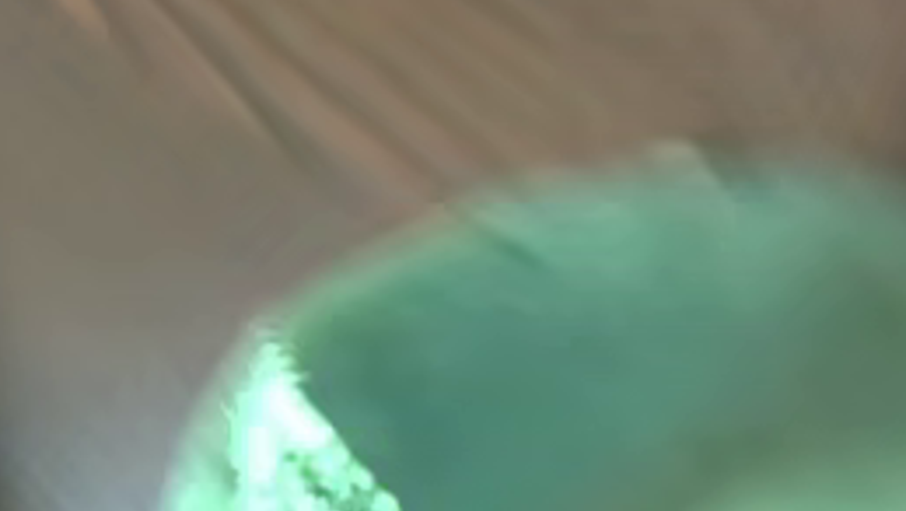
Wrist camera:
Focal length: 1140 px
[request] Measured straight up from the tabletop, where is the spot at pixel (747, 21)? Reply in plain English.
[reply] The spot at pixel (747, 21) is 0.0 centimetres above the tabletop.
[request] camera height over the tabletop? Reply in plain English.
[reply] The camera is 30.6 centimetres above the tabletop.
